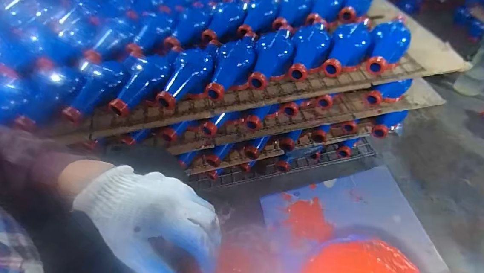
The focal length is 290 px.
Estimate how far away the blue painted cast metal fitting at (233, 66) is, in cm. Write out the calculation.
Edge pixels: (239, 40), (220, 98)
True span ≈ 14.3 cm
Span in the image = √((239 − 220)² + (98 − 40)²) = 61 px
Depth = focal length × true span / span in the image = 290 × 14.3 / 61 = 68.0 cm
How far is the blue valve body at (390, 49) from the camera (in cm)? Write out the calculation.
Edge pixels: (385, 22), (384, 71)
True span ≈ 11.7 cm
Span in the image = √((385 − 384)² + (71 − 22)²) = 49 px
Depth = focal length × true span / span in the image = 290 × 11.7 / 49 = 69.2 cm
